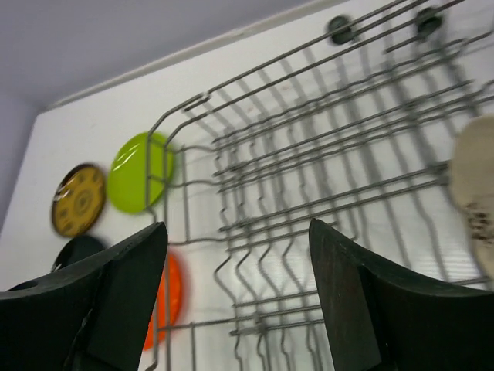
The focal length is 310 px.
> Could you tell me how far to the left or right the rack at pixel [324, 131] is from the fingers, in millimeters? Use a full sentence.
The lateral shift required before the jaws line up with the rack at pixel [324, 131] is 104 millimeters to the right.
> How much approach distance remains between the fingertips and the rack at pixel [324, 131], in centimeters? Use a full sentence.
The along-axis distance from the fingertips to the rack at pixel [324, 131] works out to 23 centimeters.
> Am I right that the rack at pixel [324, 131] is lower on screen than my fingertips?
No.
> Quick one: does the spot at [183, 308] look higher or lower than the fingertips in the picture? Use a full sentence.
In the picture, the spot at [183, 308] appears lower than the fingertips.
